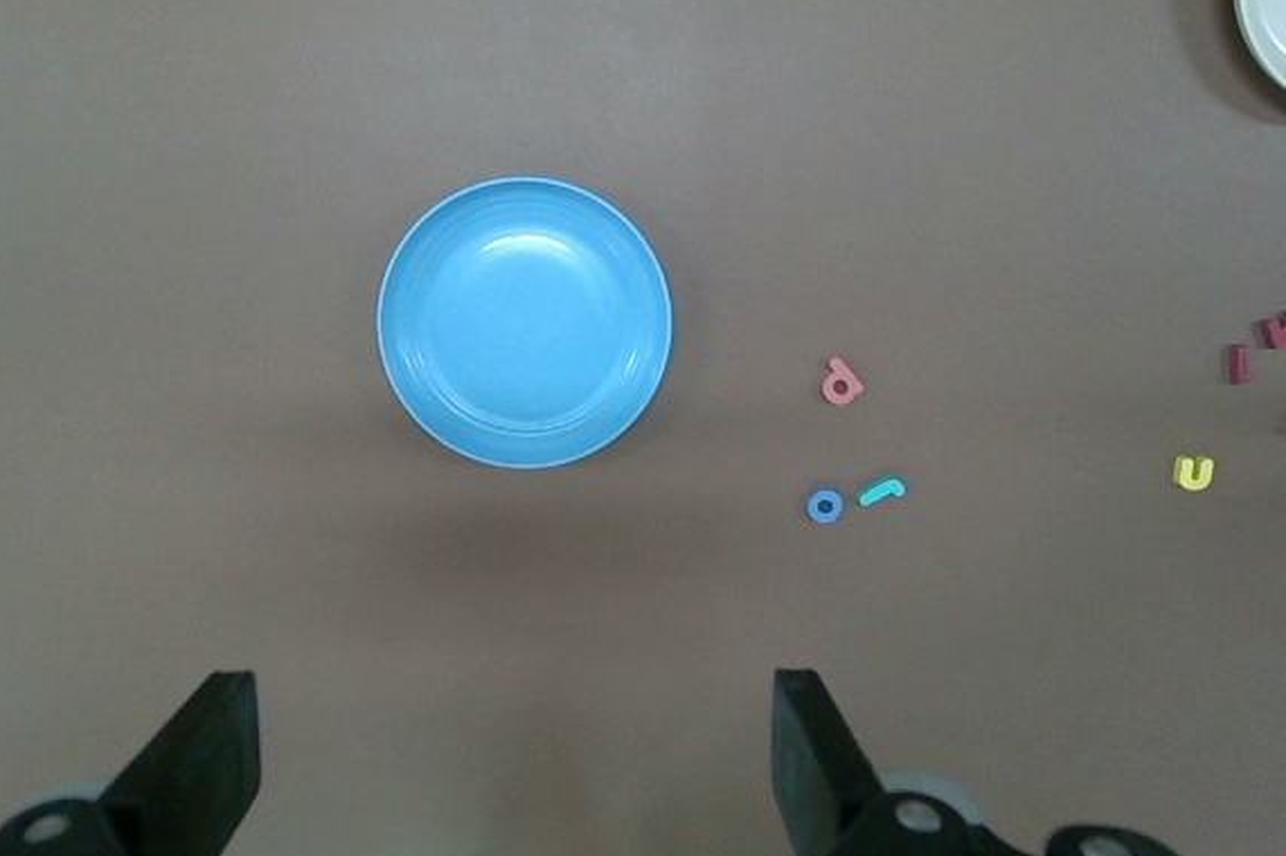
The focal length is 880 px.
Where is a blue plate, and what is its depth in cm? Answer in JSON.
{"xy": [523, 321], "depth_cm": 60.9}
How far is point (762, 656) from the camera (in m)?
0.656
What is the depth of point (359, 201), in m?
0.600
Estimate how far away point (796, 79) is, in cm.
59.0
